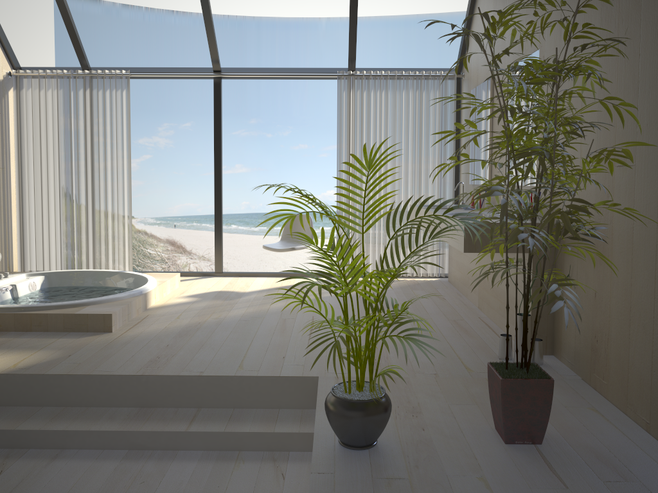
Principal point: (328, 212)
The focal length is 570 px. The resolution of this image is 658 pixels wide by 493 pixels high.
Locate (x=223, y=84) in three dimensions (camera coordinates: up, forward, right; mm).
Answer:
(3551, 15764, -2929)

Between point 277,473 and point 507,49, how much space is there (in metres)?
1.96

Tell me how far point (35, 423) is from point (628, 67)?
10.5ft

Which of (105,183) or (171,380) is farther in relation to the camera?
(105,183)

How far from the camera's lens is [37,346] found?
343cm

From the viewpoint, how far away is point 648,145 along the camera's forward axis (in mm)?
2107

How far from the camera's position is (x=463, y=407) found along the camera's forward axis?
254 centimetres

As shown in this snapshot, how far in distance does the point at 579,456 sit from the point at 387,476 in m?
0.74

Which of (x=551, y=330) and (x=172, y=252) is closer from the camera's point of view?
(x=551, y=330)

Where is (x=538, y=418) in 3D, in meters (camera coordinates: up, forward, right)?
(-0.79, 2.17, 0.80)

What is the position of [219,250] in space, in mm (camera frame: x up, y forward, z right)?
(-392, 5921, -1141)

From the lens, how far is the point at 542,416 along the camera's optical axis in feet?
7.11

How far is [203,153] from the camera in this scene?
15.7m

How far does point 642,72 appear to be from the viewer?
93.1 inches

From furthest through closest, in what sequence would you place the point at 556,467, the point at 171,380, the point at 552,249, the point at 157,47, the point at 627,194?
the point at 157,47, the point at 552,249, the point at 171,380, the point at 627,194, the point at 556,467

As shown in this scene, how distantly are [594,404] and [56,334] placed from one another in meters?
3.18

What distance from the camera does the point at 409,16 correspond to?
15562 millimetres

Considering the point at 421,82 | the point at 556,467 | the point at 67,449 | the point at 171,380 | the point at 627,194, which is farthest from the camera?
the point at 421,82

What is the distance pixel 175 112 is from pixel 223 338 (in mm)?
12811

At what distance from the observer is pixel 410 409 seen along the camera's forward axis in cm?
252

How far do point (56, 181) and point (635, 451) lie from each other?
550 centimetres

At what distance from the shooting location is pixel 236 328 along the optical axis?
3.86 m
